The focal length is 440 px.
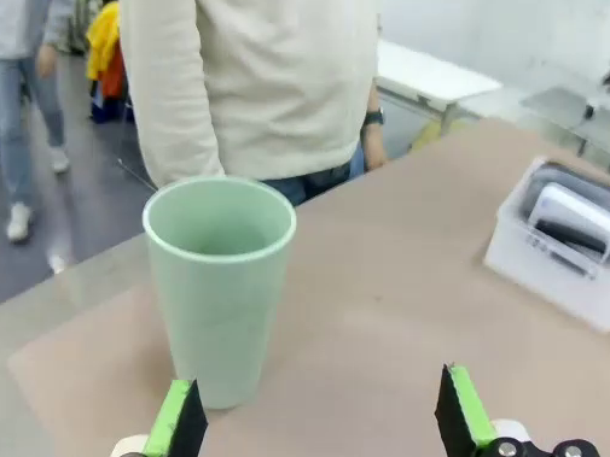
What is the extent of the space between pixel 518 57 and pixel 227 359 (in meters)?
3.533

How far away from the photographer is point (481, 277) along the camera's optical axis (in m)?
0.496

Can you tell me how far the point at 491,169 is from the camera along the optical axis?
771 mm

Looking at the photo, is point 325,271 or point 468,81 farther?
point 468,81

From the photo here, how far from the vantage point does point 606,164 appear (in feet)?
5.877

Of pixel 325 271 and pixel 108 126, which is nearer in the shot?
pixel 325 271

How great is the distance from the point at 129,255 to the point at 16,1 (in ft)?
3.783

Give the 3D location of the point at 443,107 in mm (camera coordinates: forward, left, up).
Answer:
(1410, -475, 414)

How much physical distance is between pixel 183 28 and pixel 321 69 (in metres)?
0.210

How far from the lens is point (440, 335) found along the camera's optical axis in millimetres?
412

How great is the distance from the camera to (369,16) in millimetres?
605

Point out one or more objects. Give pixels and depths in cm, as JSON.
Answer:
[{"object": "pale green cup", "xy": [220, 280], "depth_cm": 22.1}]

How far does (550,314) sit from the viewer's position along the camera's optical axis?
45.9cm

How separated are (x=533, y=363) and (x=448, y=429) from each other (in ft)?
1.135

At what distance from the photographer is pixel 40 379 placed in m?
0.302

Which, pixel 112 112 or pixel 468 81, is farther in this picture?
pixel 112 112

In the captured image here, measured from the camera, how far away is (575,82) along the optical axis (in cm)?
280.3

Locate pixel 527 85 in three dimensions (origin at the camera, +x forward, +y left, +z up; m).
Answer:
(3.062, -1.772, 1.158)
